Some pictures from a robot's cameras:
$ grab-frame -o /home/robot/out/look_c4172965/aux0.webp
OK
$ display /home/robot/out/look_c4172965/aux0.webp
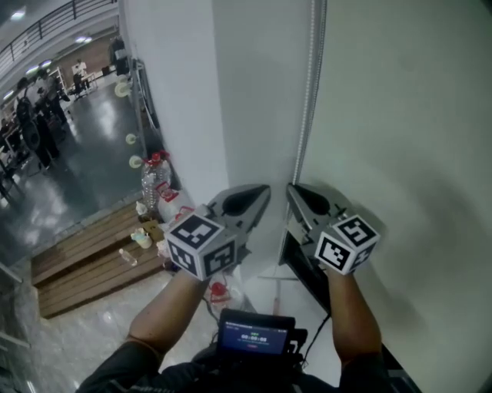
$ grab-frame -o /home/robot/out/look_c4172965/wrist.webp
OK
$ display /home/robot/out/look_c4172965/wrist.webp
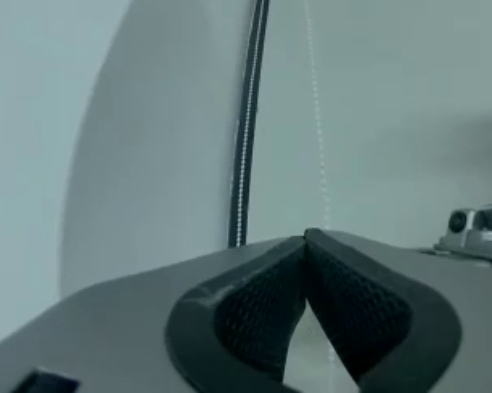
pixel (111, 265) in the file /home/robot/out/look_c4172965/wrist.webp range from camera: 16 cm
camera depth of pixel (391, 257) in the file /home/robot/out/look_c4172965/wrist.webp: 8 cm
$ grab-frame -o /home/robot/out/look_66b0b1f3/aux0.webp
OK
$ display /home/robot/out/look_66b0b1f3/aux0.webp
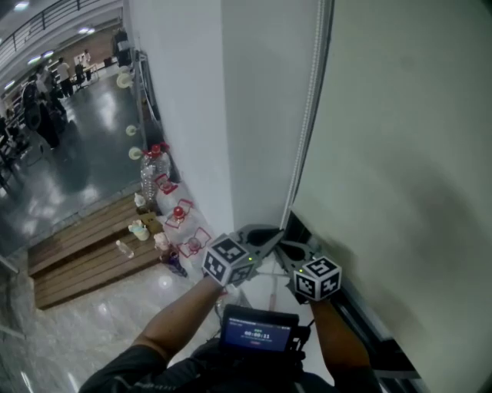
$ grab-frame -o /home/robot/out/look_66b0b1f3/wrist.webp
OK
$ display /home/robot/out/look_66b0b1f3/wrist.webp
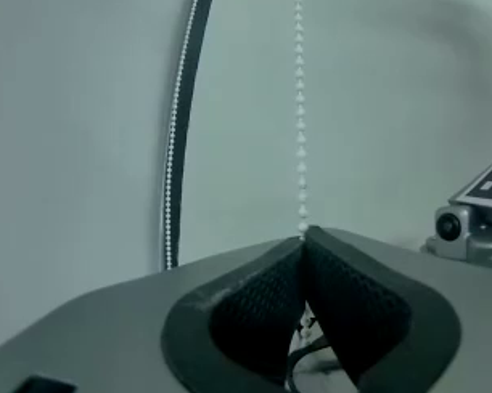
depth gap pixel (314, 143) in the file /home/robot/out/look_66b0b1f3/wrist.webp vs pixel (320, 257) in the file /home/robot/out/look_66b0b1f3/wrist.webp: 15 cm
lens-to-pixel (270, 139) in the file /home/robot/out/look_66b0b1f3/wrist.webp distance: 25 cm
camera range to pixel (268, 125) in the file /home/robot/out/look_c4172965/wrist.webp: 30 cm
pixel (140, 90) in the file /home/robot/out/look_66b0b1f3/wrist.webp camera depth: 23 cm
